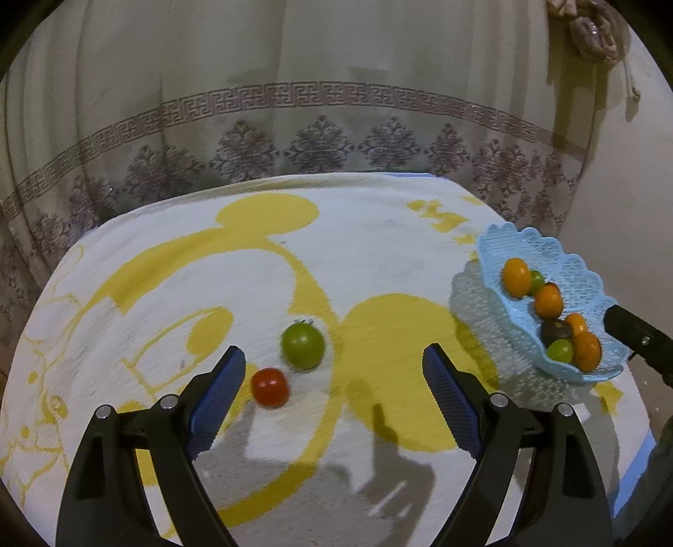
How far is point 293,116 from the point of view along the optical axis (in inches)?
16.17

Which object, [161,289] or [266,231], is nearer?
[161,289]

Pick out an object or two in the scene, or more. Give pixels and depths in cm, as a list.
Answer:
- bench (378, 235): 31.9 cm

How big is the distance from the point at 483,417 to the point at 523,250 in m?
0.29

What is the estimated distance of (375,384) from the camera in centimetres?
18.5

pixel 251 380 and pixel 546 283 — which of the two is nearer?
pixel 251 380

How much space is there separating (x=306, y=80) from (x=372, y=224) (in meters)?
0.30

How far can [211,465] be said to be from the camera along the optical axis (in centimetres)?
12.9

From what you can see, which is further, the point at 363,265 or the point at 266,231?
the point at 266,231

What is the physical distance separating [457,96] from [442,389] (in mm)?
623

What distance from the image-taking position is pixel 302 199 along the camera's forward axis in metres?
0.40

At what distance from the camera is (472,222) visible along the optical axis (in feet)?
1.12

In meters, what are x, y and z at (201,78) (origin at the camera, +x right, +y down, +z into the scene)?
(-0.227, -0.339, 0.300)

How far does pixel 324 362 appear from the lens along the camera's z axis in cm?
19.9

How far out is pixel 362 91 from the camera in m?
0.41

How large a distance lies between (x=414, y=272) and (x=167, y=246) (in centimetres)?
30.9

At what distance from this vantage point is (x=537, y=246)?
0.836 ft

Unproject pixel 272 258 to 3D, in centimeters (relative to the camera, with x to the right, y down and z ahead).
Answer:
(-6.9, -2.1, 28.4)
